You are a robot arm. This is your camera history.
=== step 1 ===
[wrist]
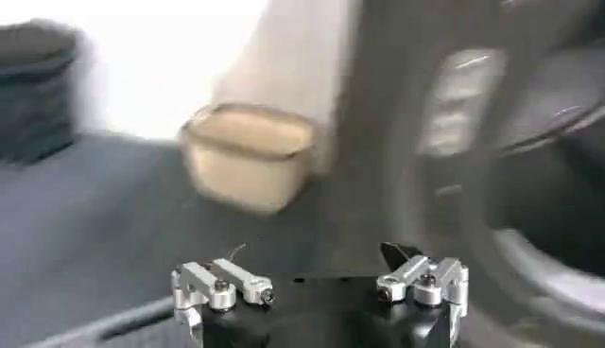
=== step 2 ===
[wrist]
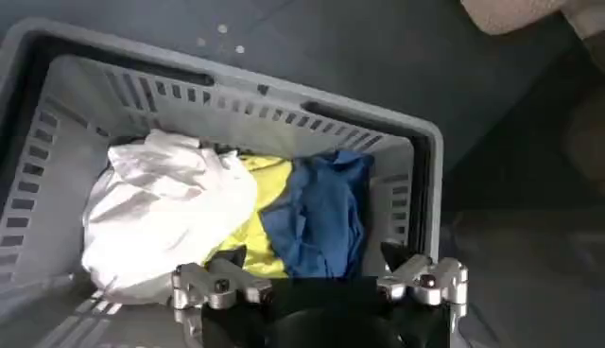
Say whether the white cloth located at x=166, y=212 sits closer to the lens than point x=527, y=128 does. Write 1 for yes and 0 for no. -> 1
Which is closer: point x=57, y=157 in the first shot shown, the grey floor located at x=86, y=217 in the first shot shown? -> grey floor located at x=86, y=217 in the first shot shown
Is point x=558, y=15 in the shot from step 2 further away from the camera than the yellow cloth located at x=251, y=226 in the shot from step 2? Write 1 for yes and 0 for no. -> 1
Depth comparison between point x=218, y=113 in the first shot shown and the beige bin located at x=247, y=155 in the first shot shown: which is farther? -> point x=218, y=113 in the first shot shown
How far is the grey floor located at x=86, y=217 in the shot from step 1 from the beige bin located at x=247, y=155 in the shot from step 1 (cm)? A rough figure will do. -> 49
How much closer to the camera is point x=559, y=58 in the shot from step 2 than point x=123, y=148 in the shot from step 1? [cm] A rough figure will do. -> 42
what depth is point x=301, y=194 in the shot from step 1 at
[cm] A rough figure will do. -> 115
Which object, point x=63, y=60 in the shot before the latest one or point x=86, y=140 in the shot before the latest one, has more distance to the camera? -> point x=86, y=140 in the shot before the latest one
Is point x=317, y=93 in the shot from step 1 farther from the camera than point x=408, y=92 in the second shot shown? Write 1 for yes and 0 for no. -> 1
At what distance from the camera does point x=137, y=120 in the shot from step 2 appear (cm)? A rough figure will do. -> 40
